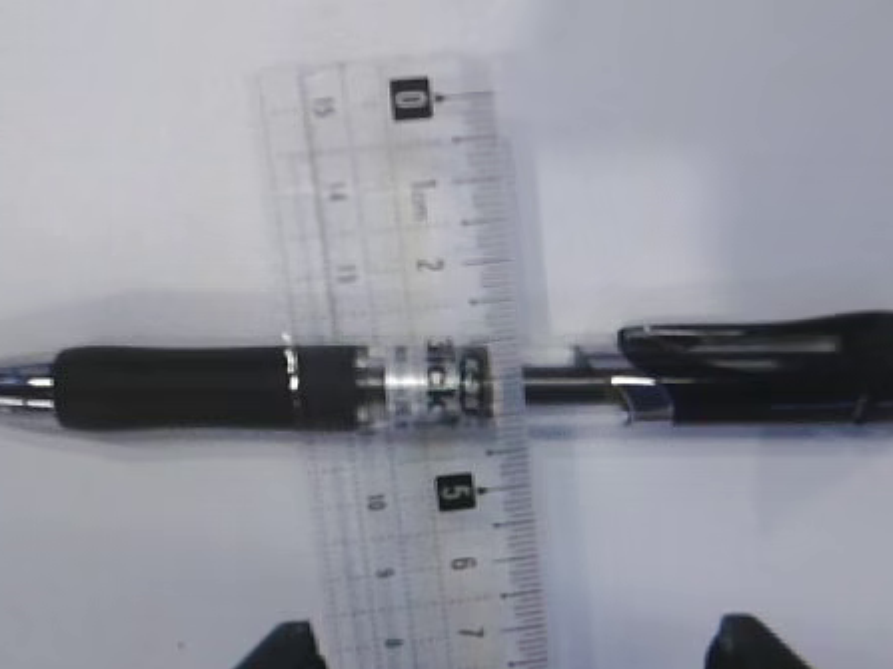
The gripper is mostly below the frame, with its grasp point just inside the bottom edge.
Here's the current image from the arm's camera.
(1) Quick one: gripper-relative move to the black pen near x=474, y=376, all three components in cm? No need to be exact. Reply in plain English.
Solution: 0 centimeters to the left, 3 centimeters up and 2 centimeters forward in the gripper frame.
